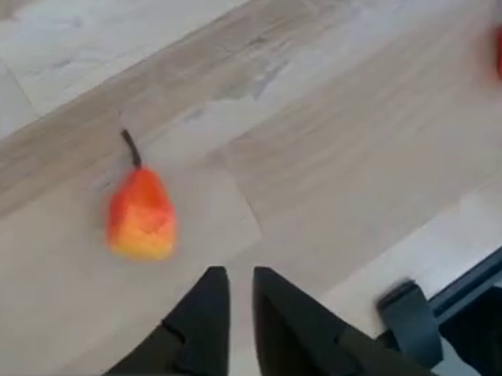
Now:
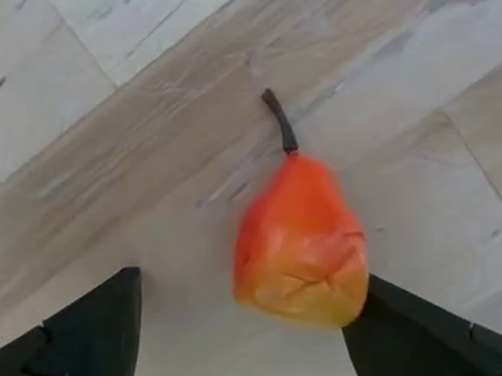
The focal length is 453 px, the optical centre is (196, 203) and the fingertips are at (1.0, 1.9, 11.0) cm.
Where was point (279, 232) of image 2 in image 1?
[129, 206]
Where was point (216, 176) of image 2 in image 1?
[94, 174]
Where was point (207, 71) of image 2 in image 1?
[94, 114]
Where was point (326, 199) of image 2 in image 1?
[156, 191]
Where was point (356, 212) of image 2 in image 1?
[171, 200]
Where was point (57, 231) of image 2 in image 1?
out of view
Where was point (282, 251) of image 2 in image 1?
[130, 215]
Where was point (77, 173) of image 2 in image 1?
[6, 165]
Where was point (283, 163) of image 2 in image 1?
[133, 171]
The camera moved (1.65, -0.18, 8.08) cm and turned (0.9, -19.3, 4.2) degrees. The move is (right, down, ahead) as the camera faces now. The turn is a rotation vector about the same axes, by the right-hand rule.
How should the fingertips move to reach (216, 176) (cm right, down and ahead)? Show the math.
Match in image 1: (94, 174)
Lens distortion: small
With the camera's turn undone = (94, 174) rotated by (-0.9, 19.3, -4.2) degrees = (247, 183)
Parallax in x = 247 - 216 = 31 px
Pixels from centre = 247 - 196 = 51 px
Depth = (focal length * move right - pixels from centre * move ahead) / parallax = (453 * 1.65 - 51 * 8.08) / 31 = (747.45 - 412.08) / 31 = 335.37 / 31 = 10.8 cm
Right of the camera = (x - centre x) * depth / focal length = (216 - 196) * 10.8 / 453 = 0.5 cm
Down from the camera = (y - centre y) * depth / focal length = (176 - 203) * 10.8 / 453 = -0.6 cm
Offset = (right, down, depth) - fingertips = (0.5, -0.6, 10.8) - (1.0, 1.9, 11.0) = (-0.5, -2.5, -0.2) cm
Between the fingers? no
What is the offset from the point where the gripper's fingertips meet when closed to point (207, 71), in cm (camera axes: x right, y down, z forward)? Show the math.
Match in image 1: (94, 114)
Lens distortion: small
With the camera's turn undone = (94, 114) rotated by (-0.9, 19.3, -4.2) degrees = (243, 125)
Parallax in y = 125 - 71 = 54 px
Pixels from centre = 125 - 203 = -78 px
Depth = (focal length * move down - pixels from centre * move ahead) / parallax = (453 * (-0.18) - (-78) * 8.08) / 54 = (-81.54 - (-630.24)) / 54 = 548.7 / 54 = 10.2 cm
Right of the camera = (x - centre x) * depth / focal length = (207 - 196) * 10.2 / 453 = 0.2 cm
Down from the camera = (y - centre y) * depth / focal length = (71 - 203) * 10.2 / 453 = -3.0 cm
Offset = (right, down, depth) - fingertips = (0.2, -3.0, 10.2) - (1.0, 1.9, 11.0) = (-0.8, -4.9, -0.8) cm
Between the fingers? no
